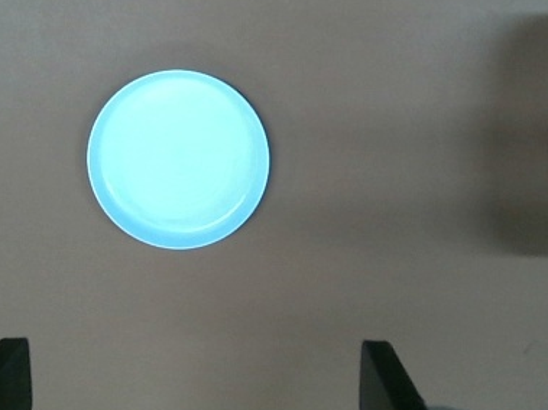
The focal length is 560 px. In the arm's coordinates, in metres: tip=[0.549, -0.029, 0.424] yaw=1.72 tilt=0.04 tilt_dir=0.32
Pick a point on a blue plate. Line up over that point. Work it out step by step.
Blue plate: at (178, 155)
Going straight down, the gripper lands at: (217, 167)
Gap right in the image ≈ -0.040 m
Gap up in the image ≈ 0.013 m
Image right, in the arm's axes = (cos(yaw), sin(yaw)) = (cos(1.72), sin(1.72)) = (-0.149, 0.989)
Image up, in the arm's axes = (-sin(yaw), cos(yaw)) = (-0.989, -0.149)
Move = gap right * image right + gap up * image up = -0.040 * (-0.149, 0.989) + 0.013 * (-0.989, -0.149) = (-0.007, -0.041) m
Goal = tip + move = (0.549, -0.029) + (-0.007, -0.041) = (0.542, -0.070) m
Distance to move = sqrt((-0.007)^2 + (-0.041)^2) = 0.042 m
Lined up before the move (within 0.02 m)? 0.042 >= 0.02, so no
